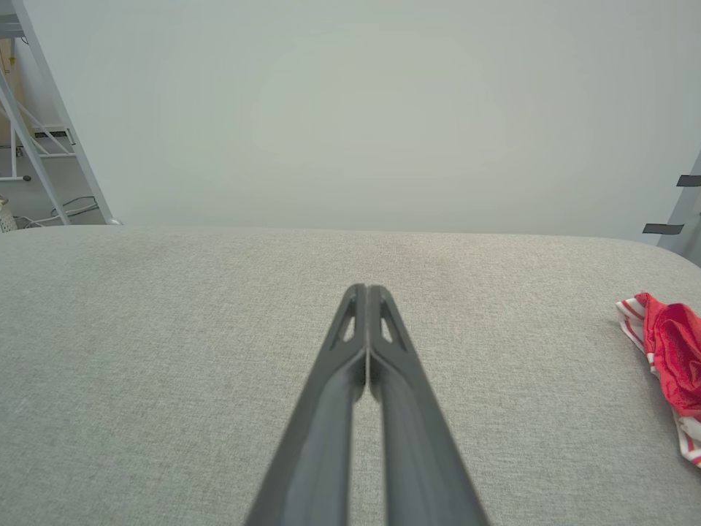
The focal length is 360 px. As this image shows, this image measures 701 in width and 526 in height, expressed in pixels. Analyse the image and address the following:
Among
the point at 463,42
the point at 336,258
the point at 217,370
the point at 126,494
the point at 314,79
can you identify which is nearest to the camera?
the point at 126,494

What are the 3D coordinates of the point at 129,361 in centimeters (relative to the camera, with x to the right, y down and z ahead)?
(-18.8, 8.4, 30.4)

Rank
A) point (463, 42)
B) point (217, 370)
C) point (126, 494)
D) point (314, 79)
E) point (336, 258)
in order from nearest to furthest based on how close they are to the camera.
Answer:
point (126, 494)
point (217, 370)
point (336, 258)
point (463, 42)
point (314, 79)

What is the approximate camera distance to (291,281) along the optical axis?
0.391 meters

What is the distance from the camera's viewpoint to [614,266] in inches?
16.21

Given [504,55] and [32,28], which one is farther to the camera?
[32,28]

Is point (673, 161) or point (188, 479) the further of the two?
point (673, 161)

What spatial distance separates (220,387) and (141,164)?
0.671m

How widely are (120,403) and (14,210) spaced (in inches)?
81.32

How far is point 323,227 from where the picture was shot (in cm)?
76.6

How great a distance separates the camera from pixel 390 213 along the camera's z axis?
72.0 cm

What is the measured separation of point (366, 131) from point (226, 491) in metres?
0.571

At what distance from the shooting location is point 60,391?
0.931 feet

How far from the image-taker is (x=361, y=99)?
60.9 cm

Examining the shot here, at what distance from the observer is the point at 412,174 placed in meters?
0.666

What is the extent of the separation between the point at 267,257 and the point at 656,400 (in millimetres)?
392

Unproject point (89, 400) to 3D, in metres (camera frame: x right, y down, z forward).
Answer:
(-0.203, 0.107, 0.275)

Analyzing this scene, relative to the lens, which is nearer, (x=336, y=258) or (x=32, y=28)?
(x=336, y=258)

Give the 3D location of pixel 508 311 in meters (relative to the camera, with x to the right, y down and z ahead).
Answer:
(0.150, 0.046, 0.339)

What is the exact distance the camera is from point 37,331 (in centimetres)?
34.3

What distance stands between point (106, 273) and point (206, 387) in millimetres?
243

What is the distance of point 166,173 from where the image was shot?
2.510 feet

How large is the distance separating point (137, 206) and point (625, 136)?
0.983m
